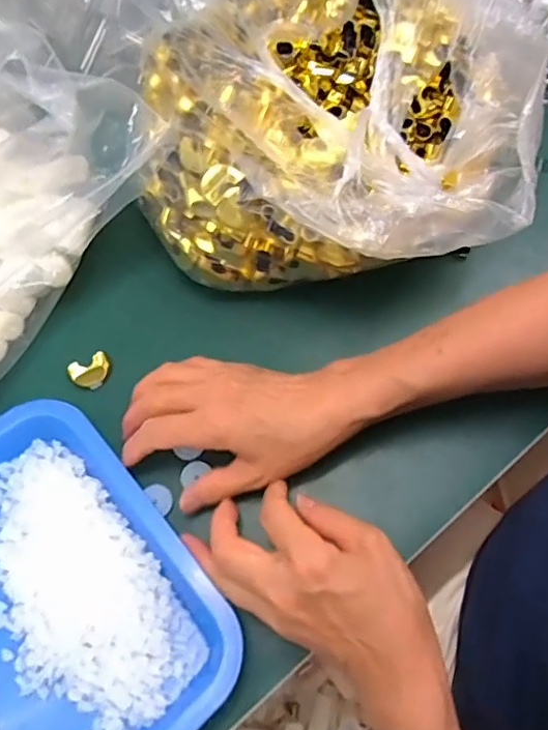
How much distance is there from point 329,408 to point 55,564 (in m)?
0.19

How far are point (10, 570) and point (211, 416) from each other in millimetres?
154

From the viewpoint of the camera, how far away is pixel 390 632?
1.068ft

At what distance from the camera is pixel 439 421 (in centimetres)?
41.8

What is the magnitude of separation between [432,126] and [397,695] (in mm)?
359

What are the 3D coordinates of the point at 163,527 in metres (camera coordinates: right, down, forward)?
(-0.069, 0.101, 0.392)

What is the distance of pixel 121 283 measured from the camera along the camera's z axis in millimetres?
473

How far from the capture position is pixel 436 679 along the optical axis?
1.056 feet

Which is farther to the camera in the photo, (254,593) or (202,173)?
(202,173)

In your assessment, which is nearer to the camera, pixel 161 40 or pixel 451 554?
pixel 161 40

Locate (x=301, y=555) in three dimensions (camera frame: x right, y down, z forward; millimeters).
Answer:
(15, 101, 331)

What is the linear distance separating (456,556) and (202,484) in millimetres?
270

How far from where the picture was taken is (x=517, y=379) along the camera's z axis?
378 millimetres

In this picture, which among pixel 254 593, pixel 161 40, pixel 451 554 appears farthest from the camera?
pixel 451 554

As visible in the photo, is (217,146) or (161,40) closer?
(217,146)

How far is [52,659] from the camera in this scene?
1.214 feet

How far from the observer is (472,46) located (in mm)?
390

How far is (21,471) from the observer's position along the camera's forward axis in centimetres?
41.9

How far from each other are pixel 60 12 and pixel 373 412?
44.4cm

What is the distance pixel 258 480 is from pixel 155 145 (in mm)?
232

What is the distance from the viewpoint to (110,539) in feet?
1.29

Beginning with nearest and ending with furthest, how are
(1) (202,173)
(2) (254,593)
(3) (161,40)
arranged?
1. (2) (254,593)
2. (1) (202,173)
3. (3) (161,40)

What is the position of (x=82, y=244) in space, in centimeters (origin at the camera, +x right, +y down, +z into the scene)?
(-13.9, -8.8, 44.3)
